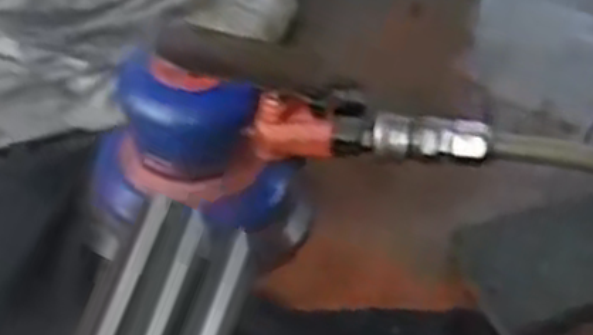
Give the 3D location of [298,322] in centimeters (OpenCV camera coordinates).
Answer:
(0.1, 7.1, 47.6)

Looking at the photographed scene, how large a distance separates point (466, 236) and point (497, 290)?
3.9cm

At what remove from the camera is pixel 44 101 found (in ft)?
1.909

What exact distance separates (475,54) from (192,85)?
22.1 centimetres

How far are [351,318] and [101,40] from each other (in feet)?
0.732

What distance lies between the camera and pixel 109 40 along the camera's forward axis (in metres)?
0.592

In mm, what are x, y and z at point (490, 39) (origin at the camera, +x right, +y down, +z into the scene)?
(120, -80, 644)

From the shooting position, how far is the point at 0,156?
55.3 centimetres

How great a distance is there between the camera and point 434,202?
533 millimetres

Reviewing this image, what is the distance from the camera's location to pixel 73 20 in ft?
1.914

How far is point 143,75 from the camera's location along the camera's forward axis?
48.0 cm

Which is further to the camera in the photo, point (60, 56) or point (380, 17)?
point (380, 17)

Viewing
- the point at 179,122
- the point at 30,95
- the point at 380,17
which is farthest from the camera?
the point at 380,17

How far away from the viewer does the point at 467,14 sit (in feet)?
2.176

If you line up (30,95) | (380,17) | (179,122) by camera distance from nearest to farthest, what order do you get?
(179,122)
(30,95)
(380,17)

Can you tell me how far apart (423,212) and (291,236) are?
69 millimetres

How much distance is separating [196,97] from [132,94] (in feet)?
0.102

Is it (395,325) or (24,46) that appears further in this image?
(24,46)

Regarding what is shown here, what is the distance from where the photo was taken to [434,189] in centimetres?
53.8

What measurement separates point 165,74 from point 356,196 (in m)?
0.128

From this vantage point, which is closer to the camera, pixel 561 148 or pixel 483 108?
pixel 561 148

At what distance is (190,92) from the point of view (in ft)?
1.555

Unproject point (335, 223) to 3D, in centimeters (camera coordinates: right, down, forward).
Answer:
(2.0, 2.9, 53.4)
